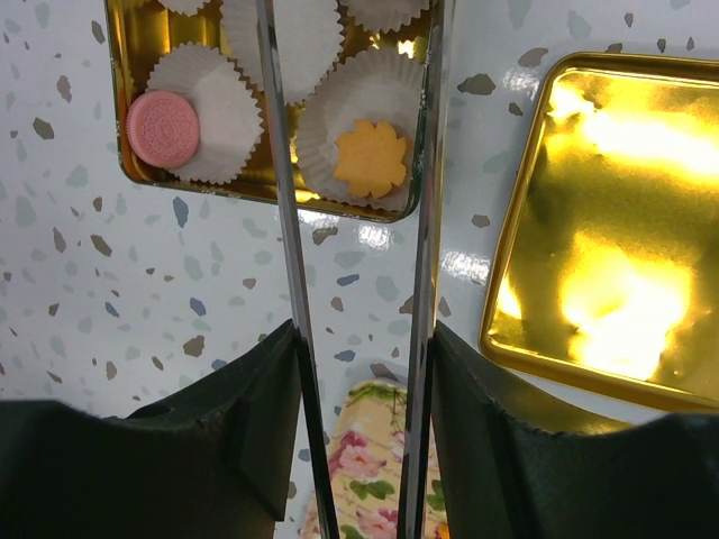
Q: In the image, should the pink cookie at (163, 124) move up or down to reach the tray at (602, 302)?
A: down
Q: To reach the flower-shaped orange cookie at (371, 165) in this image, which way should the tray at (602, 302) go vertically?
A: up
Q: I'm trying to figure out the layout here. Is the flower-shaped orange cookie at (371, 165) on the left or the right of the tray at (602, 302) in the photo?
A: left
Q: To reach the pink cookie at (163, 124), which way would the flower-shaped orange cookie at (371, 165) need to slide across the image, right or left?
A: left
